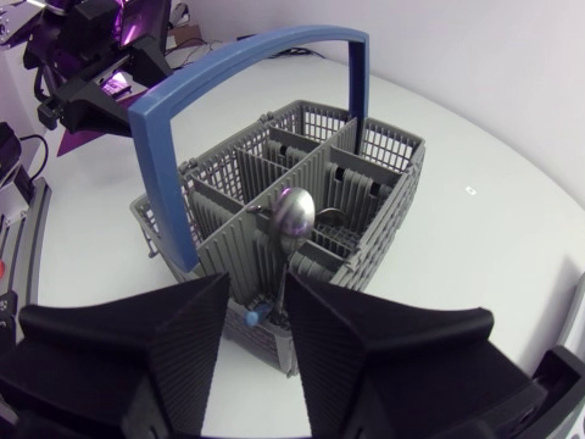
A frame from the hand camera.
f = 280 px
between the upright spoon at x=294, y=210 and the surface at x=90, y=148 which is further from camera
=> the surface at x=90, y=148
Who is nearer to the camera, the surface at x=278, y=387 or the surface at x=177, y=54?
=> the surface at x=278, y=387
Work out which of the surface at x=156, y=216 and the surface at x=350, y=198 is closer to the camera.
=> the surface at x=156, y=216
Pick the nearer of the surface at x=163, y=34 and the surface at x=352, y=39.
=> the surface at x=352, y=39
How far do you reckon the upright spoon at x=294, y=210 is from the surface at x=278, y=387?
=> approx. 15.1 cm
Could you tell me how far apart the surface at x=352, y=39 and the surface at x=163, y=34 really are?
=> approx. 86.3 cm
